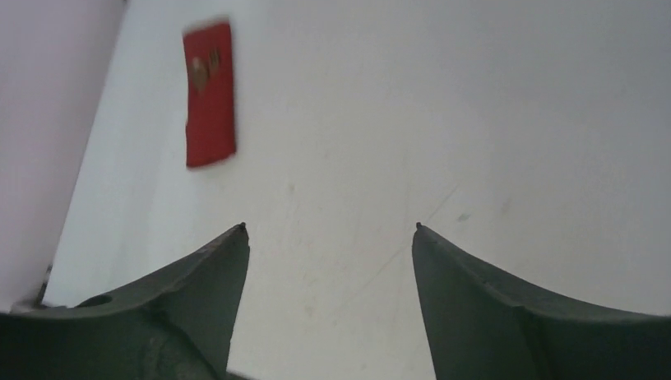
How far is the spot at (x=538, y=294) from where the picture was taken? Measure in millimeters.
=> 80mm.
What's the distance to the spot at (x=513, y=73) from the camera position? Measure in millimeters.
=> 436mm.
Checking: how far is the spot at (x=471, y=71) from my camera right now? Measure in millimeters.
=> 457mm.
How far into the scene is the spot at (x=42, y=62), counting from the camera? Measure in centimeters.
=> 70.4cm.
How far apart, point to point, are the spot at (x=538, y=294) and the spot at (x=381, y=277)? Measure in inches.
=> 14.6in.
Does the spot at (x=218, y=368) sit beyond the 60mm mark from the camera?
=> Yes.
